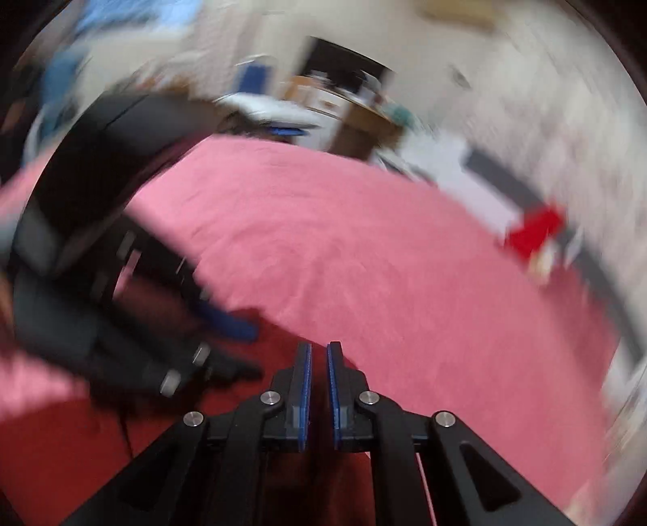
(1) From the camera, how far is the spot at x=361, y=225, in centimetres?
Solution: 39.3 centimetres
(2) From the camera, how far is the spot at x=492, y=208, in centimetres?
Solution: 124.9 centimetres
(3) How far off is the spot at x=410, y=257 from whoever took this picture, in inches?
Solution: 14.8 inches
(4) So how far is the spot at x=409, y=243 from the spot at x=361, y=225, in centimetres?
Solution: 9.9 centimetres
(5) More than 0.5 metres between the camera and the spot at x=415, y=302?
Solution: no
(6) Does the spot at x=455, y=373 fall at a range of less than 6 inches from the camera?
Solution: no
